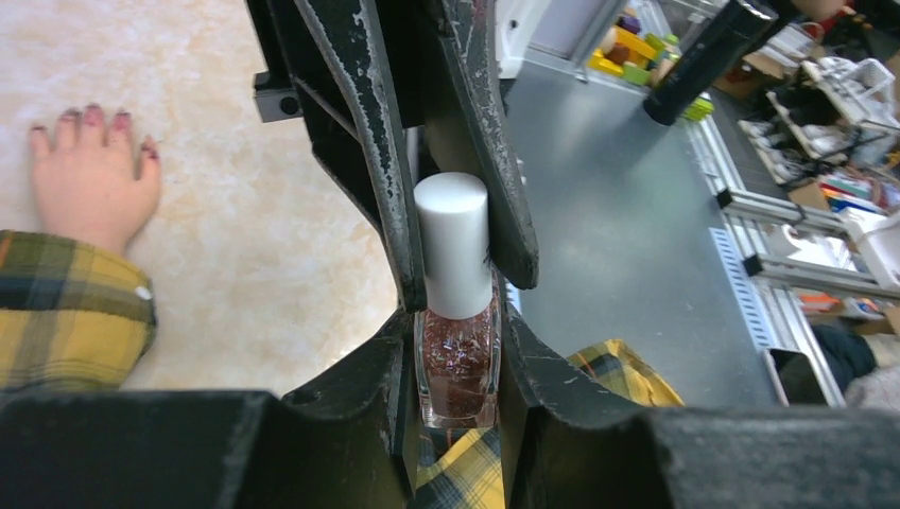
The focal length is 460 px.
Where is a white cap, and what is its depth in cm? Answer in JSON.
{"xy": [451, 193], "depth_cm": 9.4}
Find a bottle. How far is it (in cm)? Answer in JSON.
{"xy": [457, 326], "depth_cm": 10.9}
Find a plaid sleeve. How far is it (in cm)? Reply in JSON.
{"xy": [76, 296], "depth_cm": 30.7}
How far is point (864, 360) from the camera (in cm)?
77.7
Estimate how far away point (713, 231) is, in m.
0.694
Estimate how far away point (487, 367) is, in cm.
11.4
